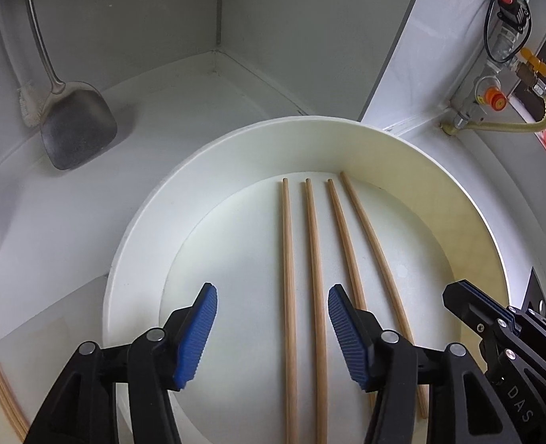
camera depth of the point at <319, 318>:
6.2 inches.
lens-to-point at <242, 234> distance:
7.2 inches.
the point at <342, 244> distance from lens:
7.4 inches.
